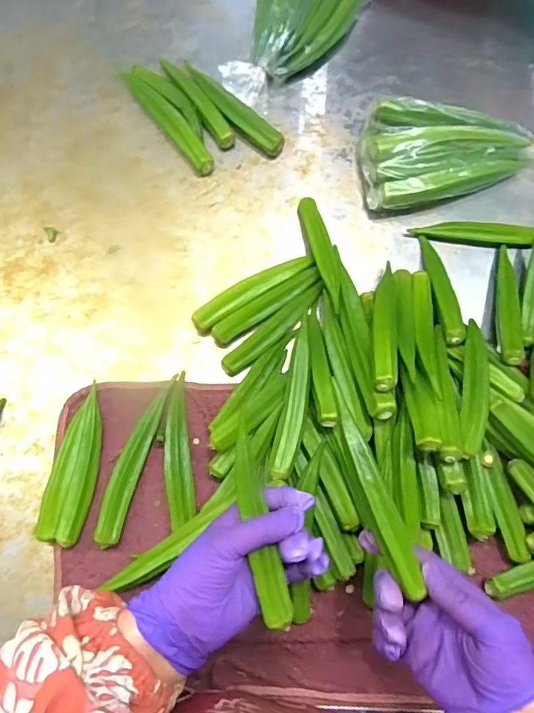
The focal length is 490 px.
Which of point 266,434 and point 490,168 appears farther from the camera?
point 490,168

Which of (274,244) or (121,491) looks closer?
(121,491)

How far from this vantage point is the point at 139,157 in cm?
54.8

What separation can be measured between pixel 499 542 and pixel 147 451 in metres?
0.333

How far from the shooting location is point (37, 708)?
0.833ft

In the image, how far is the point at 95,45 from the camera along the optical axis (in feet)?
1.871

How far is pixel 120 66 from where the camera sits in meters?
0.563

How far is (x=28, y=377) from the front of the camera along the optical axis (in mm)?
474

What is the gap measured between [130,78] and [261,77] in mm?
145

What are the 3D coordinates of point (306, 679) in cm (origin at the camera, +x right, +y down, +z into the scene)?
(3.4, 27.7, 40.3)

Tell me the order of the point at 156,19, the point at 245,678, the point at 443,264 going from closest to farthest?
the point at 245,678, the point at 443,264, the point at 156,19

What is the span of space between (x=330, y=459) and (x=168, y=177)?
13.76 inches

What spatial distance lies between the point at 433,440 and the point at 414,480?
4.6 centimetres

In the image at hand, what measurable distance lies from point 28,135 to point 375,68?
0.401 m

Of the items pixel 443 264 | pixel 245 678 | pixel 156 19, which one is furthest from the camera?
pixel 156 19

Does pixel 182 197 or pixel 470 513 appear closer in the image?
pixel 470 513

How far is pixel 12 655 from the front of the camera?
27.6 cm

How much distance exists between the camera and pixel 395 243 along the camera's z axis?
52.9cm

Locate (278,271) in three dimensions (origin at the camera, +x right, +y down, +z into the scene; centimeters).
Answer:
(1.1, -8.5, 49.9)

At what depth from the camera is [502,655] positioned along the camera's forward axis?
28.5 centimetres

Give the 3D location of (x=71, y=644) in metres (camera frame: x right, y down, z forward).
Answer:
(-0.120, 0.177, 0.283)

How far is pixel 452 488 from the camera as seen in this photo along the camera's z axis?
1.358 feet

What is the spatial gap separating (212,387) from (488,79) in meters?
0.473
